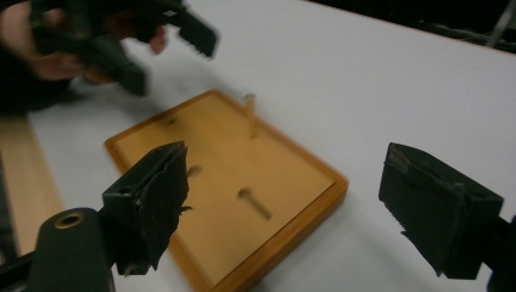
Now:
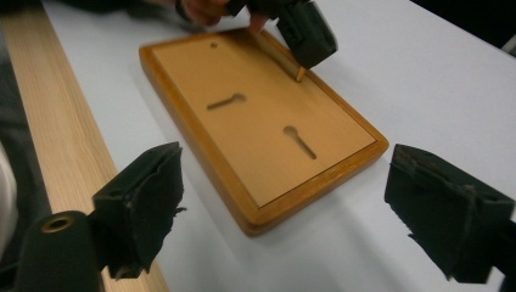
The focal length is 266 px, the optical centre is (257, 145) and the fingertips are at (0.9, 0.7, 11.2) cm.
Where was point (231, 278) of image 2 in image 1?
out of view
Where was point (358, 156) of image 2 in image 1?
[316, 204]
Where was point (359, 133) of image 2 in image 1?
[317, 177]
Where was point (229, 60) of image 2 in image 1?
[185, 133]
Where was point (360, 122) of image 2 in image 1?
[317, 164]
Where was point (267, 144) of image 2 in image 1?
[221, 214]
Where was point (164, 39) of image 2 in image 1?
[127, 128]
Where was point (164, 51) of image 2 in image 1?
[126, 139]
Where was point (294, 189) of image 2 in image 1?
[249, 259]
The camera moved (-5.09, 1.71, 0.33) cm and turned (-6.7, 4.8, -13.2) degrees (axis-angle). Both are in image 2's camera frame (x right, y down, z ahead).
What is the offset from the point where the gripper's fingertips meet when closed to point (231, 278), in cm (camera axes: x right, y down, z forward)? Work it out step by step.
Match in image 1: out of view, so can't triangulate
Estimated depth ≈ 13.7 cm
Right of the camera = (x − centre x) × depth ÷ focal length = (231 − 257) × 13.7 ÷ 266 = -1.3 cm
Down from the camera = (y − centre y) × depth ÷ focal length = (278 − 145) × 13.7 ÷ 266 = 6.8 cm
Offset = (right, down, depth) − fingertips = (-1.3, 6.8, 13.7) − (0.9, 0.7, 11.2) = (-2.2, 6.1, 2.5) cm
Would closing now pinch that exact spot? no
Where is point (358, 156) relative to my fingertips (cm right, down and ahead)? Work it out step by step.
Match in image 1: (316, 204)
Lens distortion: small
Corrected for the turn = (316, 204) rotated by (6.7, -4.8, 13.2) degrees = (281, 181)
Disparity in x = 281 − 358 = -77 px
Pixels from centre = 281 − 257 = 24 px
Depth = (focal length × move right − pixels from centre × move ahead) ÷ disparity = (266 × (-5.09) − 24 × 0.33) ÷ (-77) = (-1353.94 − 7.92) ÷ (-77) = -1361.86 ÷ (-77) = 17.7 cm
Right of the camera = (x − centre x) × depth ÷ focal length = (358 − 257) × 17.7 ÷ 266 = 6.7 cm
Down from the camera = (y − centre y) × depth ÷ focal length = (156 − 145) × 17.7 ÷ 266 = 0.7 cm
Offset = (right, down, depth) − fingertips = (6.7, 0.7, 17.7) − (0.9, 0.7, 11.2) = (5.8, 0.0, 6.5) cm
Would closing now pinch that exact spot? no
